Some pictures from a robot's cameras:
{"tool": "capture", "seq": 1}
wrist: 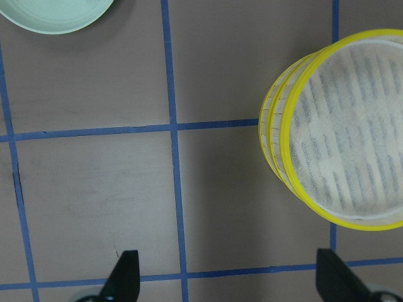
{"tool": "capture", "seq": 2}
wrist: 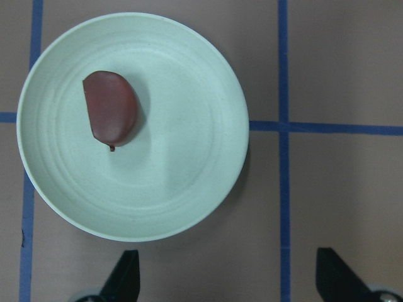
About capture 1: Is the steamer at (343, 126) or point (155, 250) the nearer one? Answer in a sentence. The steamer at (343, 126) is nearer.
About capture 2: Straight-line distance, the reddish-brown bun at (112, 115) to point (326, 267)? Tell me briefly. About 186 millimeters.
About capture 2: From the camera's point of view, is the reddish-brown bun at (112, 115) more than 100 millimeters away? yes
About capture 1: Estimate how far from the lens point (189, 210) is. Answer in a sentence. The depth is 454 millimeters.
